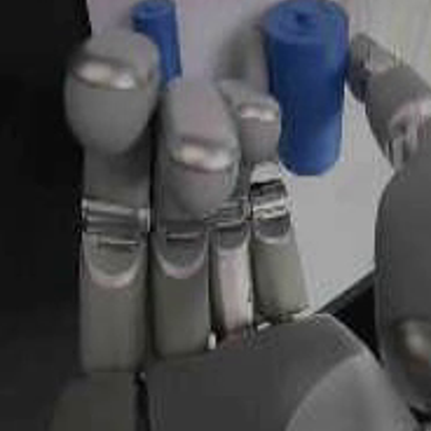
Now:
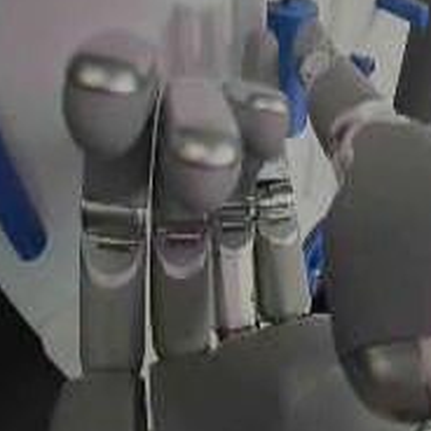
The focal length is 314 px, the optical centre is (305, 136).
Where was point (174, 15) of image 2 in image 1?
out of view
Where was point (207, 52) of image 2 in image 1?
out of view
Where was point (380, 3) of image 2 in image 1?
out of view
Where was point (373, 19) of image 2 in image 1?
out of view
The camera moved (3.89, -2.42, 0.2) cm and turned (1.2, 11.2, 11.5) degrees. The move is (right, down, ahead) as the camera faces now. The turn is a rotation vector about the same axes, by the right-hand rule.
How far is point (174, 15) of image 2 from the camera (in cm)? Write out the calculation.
In image 1: out of view, so can't triangulate
Depth by eye ≈ 12.4 cm
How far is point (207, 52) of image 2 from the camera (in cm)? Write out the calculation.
In image 1: out of view, so can't triangulate
Depth by eye ≈ 14.5 cm
